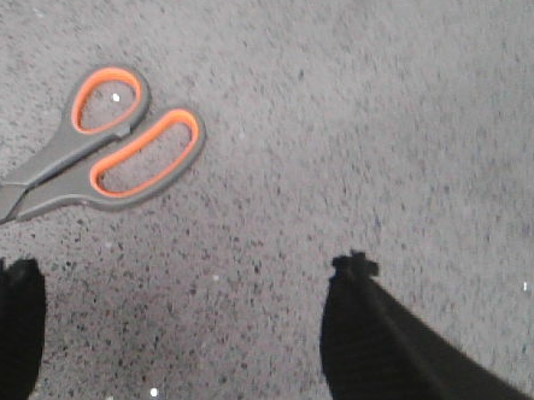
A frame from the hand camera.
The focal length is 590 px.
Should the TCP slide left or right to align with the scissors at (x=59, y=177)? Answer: left
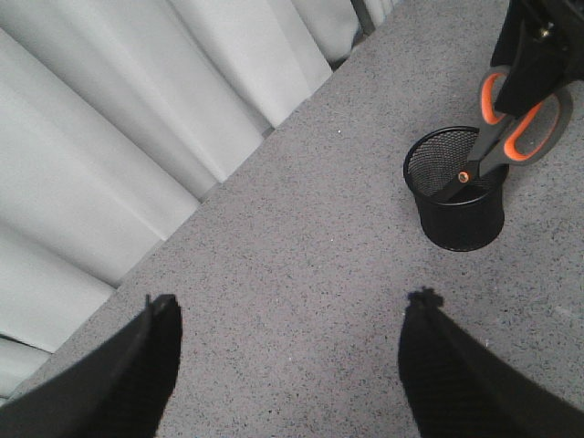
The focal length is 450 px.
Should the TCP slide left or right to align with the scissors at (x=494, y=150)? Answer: right
